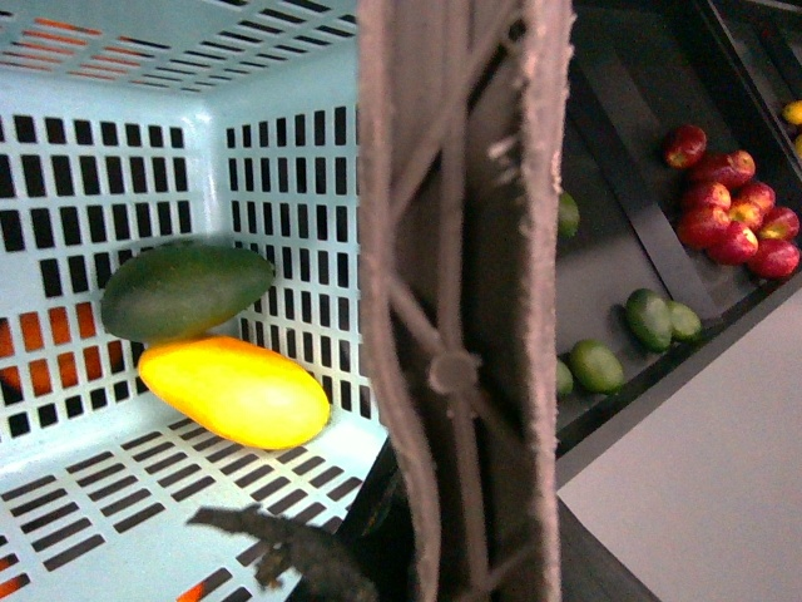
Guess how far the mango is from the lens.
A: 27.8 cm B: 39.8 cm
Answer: A
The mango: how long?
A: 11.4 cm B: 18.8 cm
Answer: A
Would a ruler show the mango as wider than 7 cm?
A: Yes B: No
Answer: B
